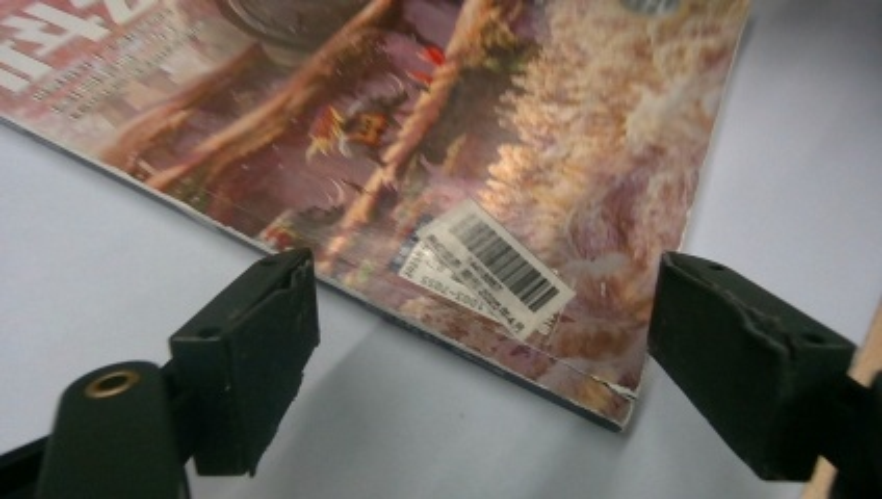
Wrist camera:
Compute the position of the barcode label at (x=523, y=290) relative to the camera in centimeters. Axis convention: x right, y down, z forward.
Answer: [2.0, 1.0, 11.3]
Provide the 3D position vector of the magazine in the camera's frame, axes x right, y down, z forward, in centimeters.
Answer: [0.5, -3.4, 13.9]
